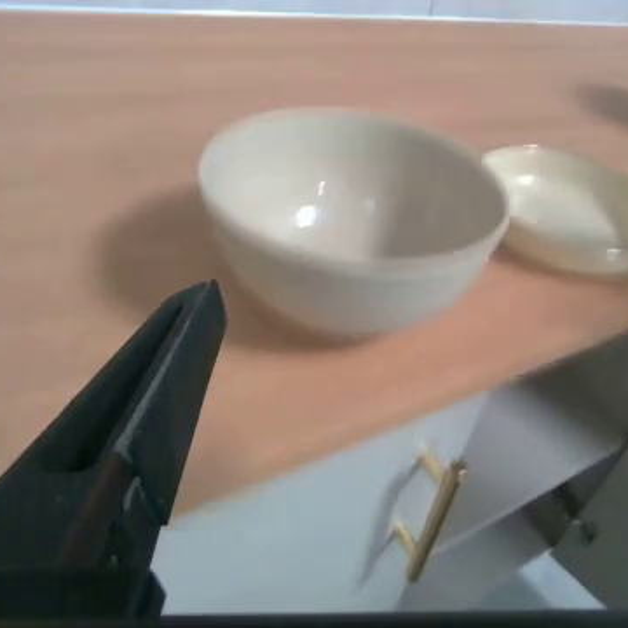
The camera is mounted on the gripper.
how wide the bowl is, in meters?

around 0.131 meters

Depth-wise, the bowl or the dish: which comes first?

the bowl

